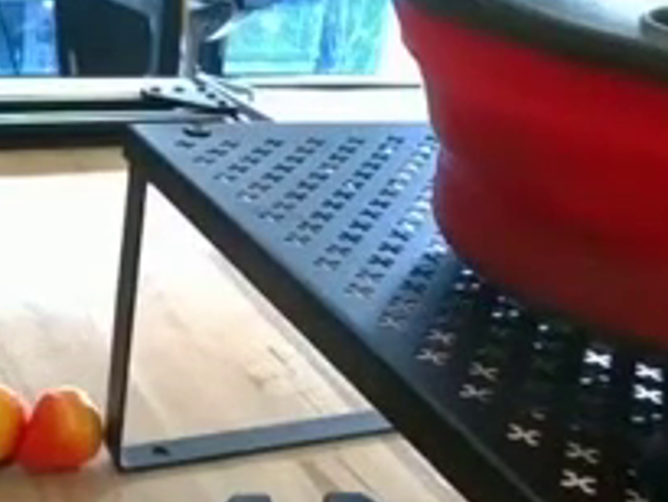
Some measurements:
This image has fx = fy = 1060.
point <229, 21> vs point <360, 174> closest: point <360, 174>
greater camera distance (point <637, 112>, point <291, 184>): point <291, 184>
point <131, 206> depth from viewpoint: 0.359 m
